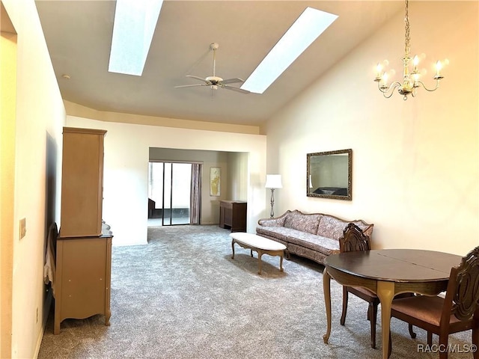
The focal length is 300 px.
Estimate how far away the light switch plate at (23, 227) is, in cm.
178.4
